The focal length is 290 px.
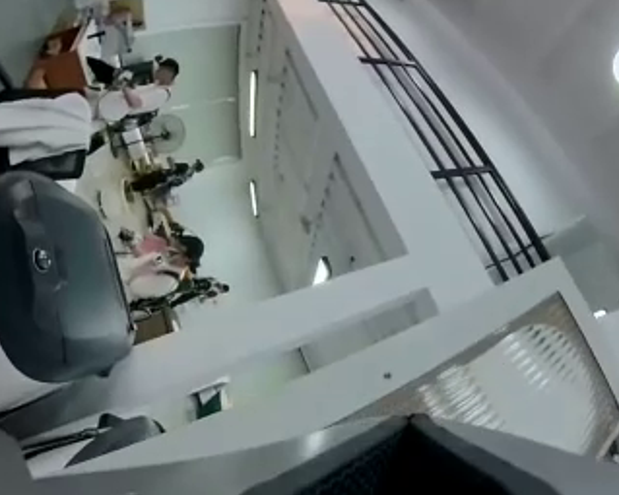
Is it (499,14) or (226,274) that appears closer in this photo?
(499,14)

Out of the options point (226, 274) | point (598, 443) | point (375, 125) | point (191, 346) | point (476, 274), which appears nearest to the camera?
point (598, 443)

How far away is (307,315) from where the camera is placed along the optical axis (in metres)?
1.36

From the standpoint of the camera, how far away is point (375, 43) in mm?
3086

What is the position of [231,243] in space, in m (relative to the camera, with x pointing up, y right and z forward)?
(0.090, -1.656, 6.543)

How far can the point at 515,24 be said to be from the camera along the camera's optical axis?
277.4cm

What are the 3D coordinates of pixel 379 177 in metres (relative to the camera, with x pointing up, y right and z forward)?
(0.447, 0.422, 1.808)

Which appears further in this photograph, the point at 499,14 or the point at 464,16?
the point at 464,16

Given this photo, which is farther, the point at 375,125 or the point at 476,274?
the point at 375,125

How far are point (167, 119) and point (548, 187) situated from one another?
636.4 centimetres

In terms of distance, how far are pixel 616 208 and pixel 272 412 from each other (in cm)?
401.5

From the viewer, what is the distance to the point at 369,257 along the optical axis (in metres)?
2.69

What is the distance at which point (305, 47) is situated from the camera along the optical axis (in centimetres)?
252.0

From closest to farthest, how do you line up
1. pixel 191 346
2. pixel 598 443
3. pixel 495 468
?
pixel 495 468 < pixel 598 443 < pixel 191 346

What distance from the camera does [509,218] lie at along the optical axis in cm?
207.6

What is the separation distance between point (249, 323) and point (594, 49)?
427.2cm

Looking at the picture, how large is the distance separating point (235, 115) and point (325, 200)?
4.44 meters

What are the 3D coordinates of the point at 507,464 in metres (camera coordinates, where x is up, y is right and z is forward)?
(-0.057, 0.047, 0.052)

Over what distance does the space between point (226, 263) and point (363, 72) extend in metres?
4.85

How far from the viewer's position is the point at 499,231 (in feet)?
6.45

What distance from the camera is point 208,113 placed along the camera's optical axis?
633.5 centimetres

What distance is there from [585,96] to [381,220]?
3113mm

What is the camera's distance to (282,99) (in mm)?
4002
